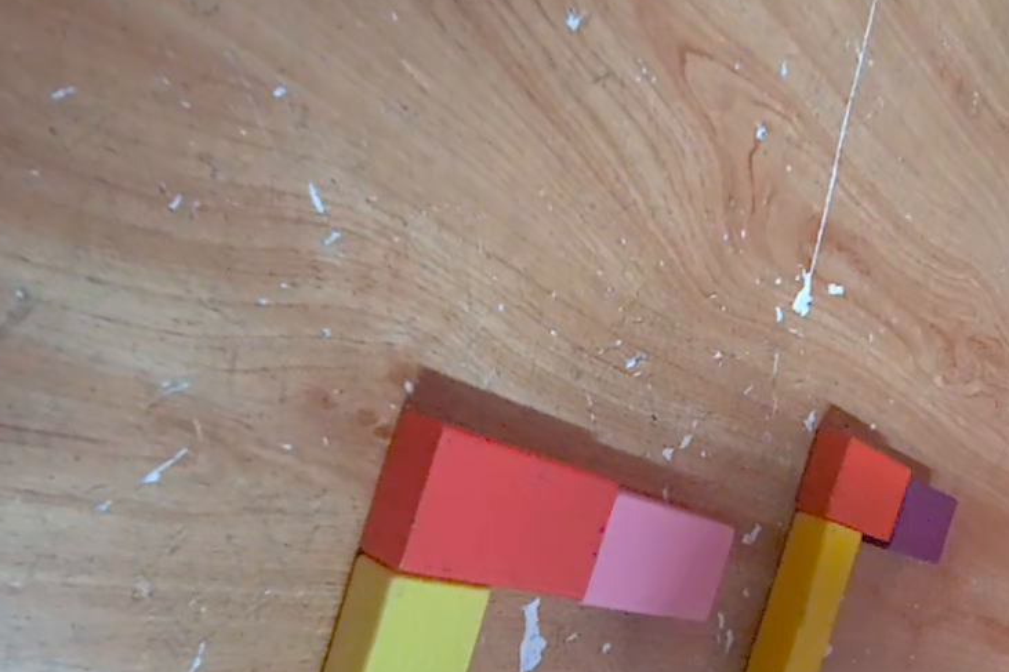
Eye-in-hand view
Suppose we store range-from-camera for the red block at (494, 516) and the orange-yellow bar. Which gets the minimum of the two ranges, the red block at (494, 516) or the orange-yellow bar?
Answer:
The red block
Of the red block at (494, 516) or the orange-yellow bar, which one would someone be wrong to call the one on the right in this photo?
Answer:
The red block
Lowering the maximum range of a depth filter until one of the orange-yellow bar or the red block at (494, 516) is dropped, which goes first?
Answer:
The orange-yellow bar
If the orange-yellow bar and the red block at (494, 516) traded places, would the orange-yellow bar then be on the right or left of the red block at (494, 516) in the photo?
Answer:
Left
If paint floods the photo upward from the bottom, does the red block at (494, 516) stay clear of it longer than the orange-yellow bar?
Answer:
Yes
